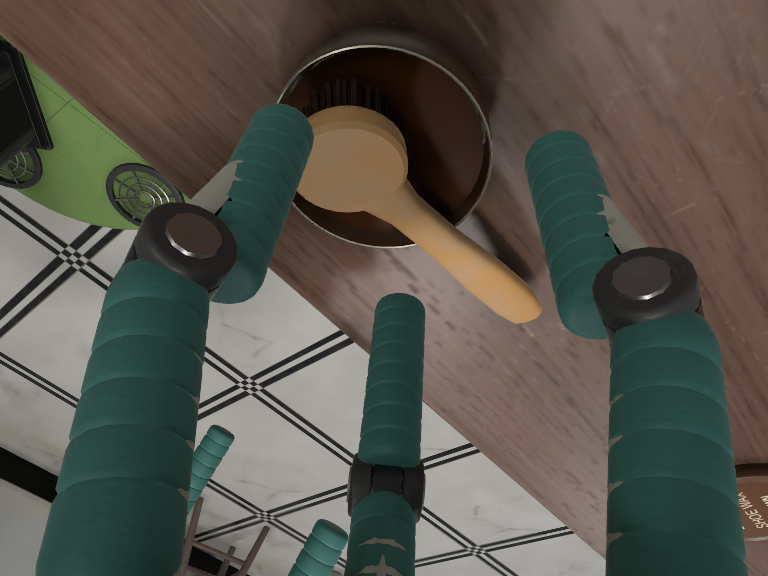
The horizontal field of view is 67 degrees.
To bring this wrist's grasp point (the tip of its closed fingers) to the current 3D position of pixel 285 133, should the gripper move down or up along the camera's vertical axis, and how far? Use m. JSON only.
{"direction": "up", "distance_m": 0.019}

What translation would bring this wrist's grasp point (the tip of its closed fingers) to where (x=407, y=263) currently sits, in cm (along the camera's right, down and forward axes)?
(0.5, 0.0, 14.8)

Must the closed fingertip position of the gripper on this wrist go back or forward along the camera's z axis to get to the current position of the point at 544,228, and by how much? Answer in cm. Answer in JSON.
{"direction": "back", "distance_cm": 2.5}

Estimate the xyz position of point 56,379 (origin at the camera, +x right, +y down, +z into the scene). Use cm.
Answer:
(-104.6, 29.2, 185.1)

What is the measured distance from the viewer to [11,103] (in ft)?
2.830

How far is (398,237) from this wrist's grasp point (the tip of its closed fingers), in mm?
112

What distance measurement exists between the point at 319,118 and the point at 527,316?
5.43 inches

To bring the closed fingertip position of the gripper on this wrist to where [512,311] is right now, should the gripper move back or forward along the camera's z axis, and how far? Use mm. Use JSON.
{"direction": "forward", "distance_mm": 130}

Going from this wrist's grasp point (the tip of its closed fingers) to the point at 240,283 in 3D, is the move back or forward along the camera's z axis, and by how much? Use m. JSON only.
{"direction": "back", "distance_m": 0.038}

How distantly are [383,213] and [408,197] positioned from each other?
0.011m

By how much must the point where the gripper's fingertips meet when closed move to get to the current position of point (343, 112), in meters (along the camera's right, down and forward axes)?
(-0.018, -0.042, 0.046)

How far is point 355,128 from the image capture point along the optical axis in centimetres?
17.3

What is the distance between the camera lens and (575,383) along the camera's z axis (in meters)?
0.320

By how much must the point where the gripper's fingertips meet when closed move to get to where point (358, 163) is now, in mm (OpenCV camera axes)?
(-14, -28, 55)

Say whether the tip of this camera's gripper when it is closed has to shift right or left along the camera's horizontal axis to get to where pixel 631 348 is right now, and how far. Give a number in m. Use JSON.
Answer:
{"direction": "right", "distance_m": 0.027}

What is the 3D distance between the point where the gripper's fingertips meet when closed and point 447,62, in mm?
89

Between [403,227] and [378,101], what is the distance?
45 mm

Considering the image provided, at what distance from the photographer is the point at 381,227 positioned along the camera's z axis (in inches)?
9.43

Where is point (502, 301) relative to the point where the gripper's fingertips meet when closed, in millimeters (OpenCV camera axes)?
(46, 17, 123)

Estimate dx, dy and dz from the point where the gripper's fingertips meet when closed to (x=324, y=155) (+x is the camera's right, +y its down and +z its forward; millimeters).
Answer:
(-24, -30, 51)
